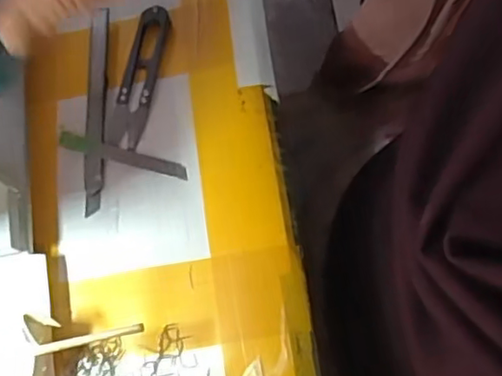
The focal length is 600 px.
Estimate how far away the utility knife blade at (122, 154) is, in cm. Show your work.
Edges: (58, 138), (187, 176)
True span ≈ 8.2 cm
Span in the image = √((187 − 58)² + (176 − 138)²) = 134 px
Depth = focal length × true span ÷ span in the image = 600 × 8.2 ÷ 134 = 36.7 cm
